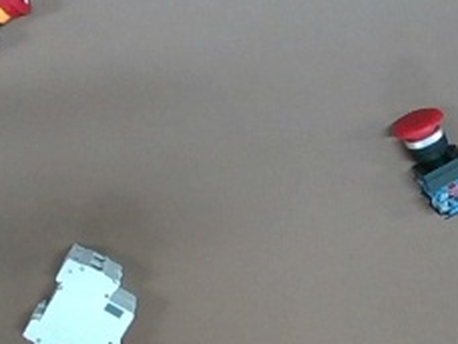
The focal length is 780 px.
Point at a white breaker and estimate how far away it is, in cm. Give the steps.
Pixel: (87, 314)
Edge pixels: (54, 291), (124, 332)
Apparent size = sqrt((124 - 54)^2 + (332 - 291)^2) = 81 px
Actual size: about 6.1 cm
Distance = focal length * actual size / apparent size = 780 * 6.1 / 81 = 58.7 cm
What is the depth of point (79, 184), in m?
0.604
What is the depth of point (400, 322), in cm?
62.7
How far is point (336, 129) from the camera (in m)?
0.596
